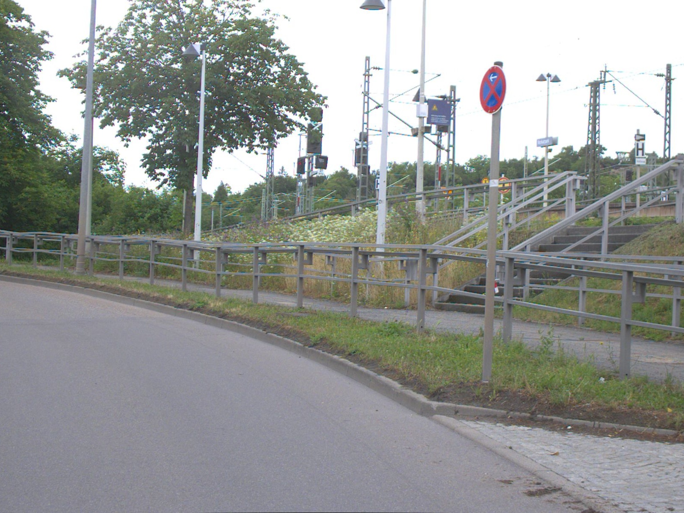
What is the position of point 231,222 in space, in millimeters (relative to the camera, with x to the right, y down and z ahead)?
(-3136, -970, 41454)

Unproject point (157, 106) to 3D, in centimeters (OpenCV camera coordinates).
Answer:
(-536, -435, 4262)

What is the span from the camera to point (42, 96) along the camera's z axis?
55.5 m

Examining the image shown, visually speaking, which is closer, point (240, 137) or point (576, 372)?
point (576, 372)

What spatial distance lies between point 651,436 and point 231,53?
3142cm

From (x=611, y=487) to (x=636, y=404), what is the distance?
256cm

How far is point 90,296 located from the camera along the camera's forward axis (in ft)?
96.8

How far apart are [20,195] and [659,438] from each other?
45.7 m

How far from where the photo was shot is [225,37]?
1724 inches

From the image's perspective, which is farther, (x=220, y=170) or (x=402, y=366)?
(x=220, y=170)

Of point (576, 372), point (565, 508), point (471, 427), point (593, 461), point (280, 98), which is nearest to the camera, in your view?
point (565, 508)

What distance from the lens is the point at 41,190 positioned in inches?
2102

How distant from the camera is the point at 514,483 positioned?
9210 millimetres

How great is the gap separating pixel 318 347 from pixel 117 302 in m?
11.7

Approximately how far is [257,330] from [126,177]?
4311 cm

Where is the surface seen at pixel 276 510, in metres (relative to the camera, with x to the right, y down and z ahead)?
(-0.37, 1.42, 8.24)

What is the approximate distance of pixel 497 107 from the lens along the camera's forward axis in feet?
41.3

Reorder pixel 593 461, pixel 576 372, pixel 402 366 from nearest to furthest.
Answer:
pixel 593 461
pixel 576 372
pixel 402 366

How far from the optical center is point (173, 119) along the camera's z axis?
4501 cm

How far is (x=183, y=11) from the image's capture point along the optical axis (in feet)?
142

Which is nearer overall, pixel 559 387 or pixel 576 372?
pixel 559 387

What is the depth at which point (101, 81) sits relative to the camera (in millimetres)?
42613

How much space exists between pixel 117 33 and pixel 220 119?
165 inches
